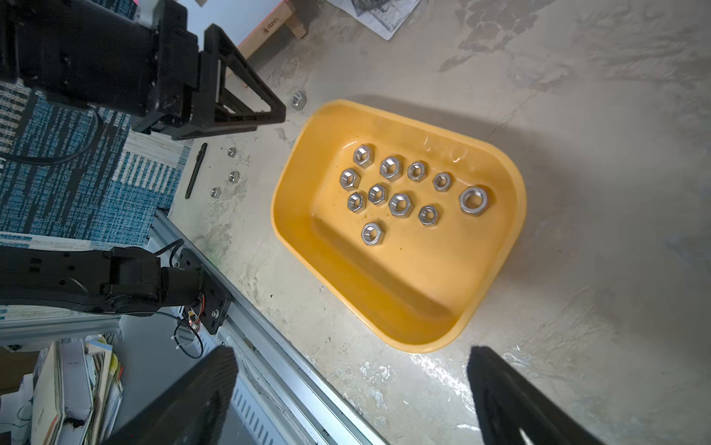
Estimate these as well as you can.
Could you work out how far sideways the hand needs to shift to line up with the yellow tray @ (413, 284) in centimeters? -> right by 6.4 cm
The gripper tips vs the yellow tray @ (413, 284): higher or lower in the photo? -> lower
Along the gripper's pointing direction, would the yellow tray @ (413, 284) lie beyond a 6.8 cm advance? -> yes
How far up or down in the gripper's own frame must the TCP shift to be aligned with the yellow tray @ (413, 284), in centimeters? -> down by 8.6 cm
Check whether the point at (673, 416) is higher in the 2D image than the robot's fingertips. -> no
